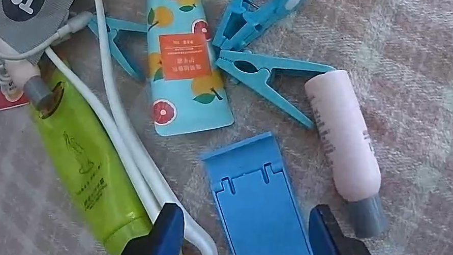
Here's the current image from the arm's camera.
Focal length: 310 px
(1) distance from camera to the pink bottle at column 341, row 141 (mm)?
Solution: The pink bottle at column 341, row 141 sits about 122 mm away.
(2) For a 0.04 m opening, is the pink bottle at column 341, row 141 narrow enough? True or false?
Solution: True.
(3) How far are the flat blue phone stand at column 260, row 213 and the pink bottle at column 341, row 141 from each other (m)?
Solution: About 0.048 m.
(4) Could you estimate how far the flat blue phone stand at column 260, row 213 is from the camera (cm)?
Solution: Looks like 13.8 cm.
